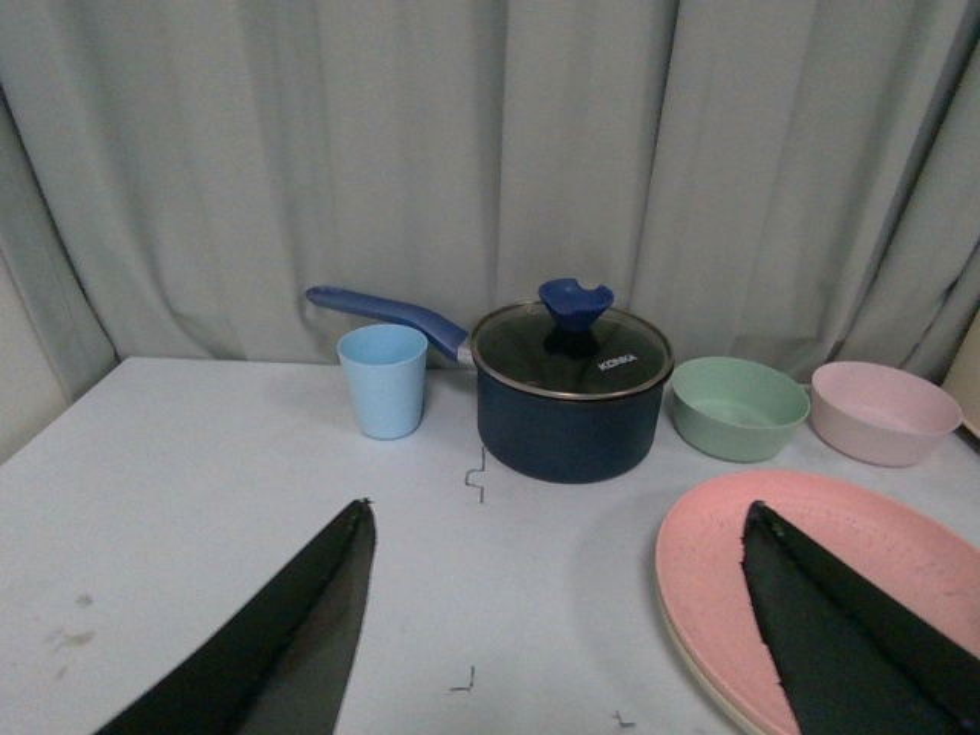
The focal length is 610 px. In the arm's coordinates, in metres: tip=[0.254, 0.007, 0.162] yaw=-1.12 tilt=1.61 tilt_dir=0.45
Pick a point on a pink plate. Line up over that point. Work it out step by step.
Pink plate: at (705, 567)
Where the gripper would land: below the image
Offset right in the image ≈ 0.147 m
Offset up in the image ≈ 0.223 m
Image right, in the arm's axes = (cos(yaw), sin(yaw)) = (cos(-1.12), sin(-1.12)) = (0.436, -0.900)
Image up, in the arm's axes = (-sin(yaw), cos(yaw)) = (0.900, 0.436)
Move = offset right × image right + offset up × image up = 0.147 × (0.436, -0.900) + 0.223 × (0.900, 0.436) = (0.265, -0.035) m
New position = tip + move = (0.254, 0.007) + (0.265, -0.035) = (0.519, -0.028) m
Distance to move = √(0.265² + (-0.035)²) = 0.267 m
Lined up already (within 0.02 m)? 0.267 ≥ 0.02, so no
